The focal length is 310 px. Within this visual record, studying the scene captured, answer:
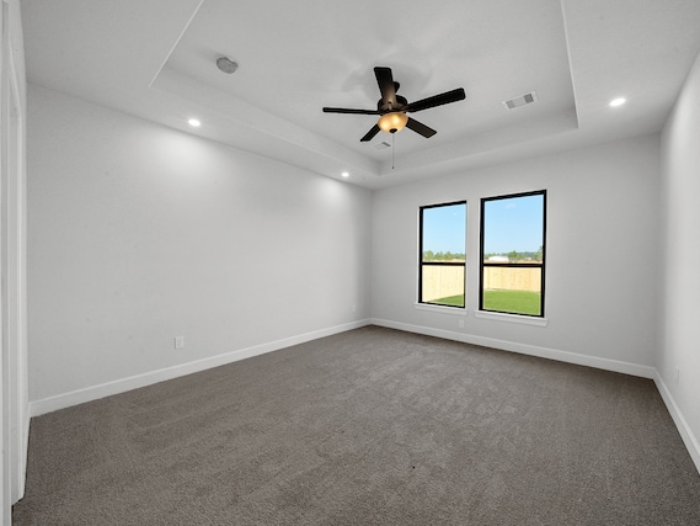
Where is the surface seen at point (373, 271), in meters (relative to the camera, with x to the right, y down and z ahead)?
(0.48, 0.17, 6.02)

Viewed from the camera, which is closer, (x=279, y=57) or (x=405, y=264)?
(x=279, y=57)

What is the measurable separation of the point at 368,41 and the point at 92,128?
8.39ft

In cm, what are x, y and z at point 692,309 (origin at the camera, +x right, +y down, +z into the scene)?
(241, 33, 204)

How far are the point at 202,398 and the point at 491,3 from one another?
3821 mm

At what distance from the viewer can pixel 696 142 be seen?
1990 millimetres

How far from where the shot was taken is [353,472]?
187 centimetres

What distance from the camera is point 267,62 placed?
105 inches

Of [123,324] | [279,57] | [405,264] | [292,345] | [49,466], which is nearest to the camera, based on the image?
[49,466]

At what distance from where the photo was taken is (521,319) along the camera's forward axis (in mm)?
4089

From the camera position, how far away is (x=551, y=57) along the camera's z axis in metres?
2.42

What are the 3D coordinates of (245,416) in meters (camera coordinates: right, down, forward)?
(-0.84, 1.25, 2.57)

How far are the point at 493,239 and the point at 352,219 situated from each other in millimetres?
2401

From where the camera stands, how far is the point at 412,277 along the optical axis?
5397 millimetres

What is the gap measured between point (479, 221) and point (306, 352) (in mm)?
3132

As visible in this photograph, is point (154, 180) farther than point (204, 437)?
Yes

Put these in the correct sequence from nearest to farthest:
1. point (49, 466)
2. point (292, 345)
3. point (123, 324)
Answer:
point (49, 466)
point (123, 324)
point (292, 345)

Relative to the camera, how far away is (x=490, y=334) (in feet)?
14.5

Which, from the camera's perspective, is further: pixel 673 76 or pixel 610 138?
pixel 610 138

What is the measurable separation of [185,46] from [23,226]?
5.92 feet

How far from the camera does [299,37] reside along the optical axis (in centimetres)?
236

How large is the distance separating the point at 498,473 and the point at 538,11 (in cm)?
296

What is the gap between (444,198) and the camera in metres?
4.93
